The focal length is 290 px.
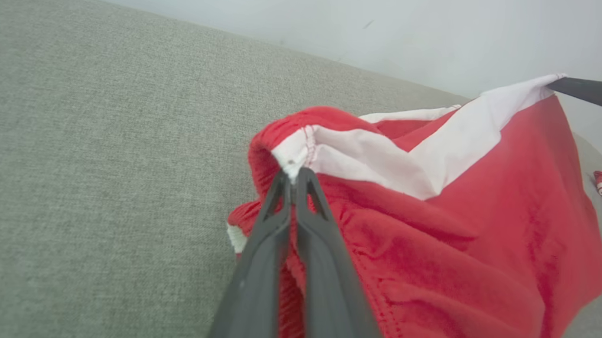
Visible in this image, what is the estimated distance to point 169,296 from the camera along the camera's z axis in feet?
0.39

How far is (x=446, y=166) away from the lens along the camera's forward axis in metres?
0.19

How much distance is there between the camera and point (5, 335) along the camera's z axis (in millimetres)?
91

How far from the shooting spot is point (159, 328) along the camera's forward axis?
11.0 cm

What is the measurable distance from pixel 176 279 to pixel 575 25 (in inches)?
28.40

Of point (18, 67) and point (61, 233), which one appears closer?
point (61, 233)

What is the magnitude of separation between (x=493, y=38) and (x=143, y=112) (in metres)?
0.57

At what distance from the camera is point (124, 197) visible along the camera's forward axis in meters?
0.13

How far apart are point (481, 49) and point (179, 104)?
1.787ft

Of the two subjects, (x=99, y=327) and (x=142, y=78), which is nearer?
(x=99, y=327)

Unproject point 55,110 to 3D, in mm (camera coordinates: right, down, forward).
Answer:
(-135, -32, 147)

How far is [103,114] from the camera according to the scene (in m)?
0.16

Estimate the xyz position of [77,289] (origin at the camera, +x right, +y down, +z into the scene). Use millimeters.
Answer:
(-89, 48, 107)

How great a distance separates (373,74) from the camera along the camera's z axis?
33.7 centimetres

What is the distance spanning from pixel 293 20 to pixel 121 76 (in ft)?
1.03

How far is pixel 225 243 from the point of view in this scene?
0.14 meters

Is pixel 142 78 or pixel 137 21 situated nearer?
pixel 142 78

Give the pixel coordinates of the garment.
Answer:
(473, 252)
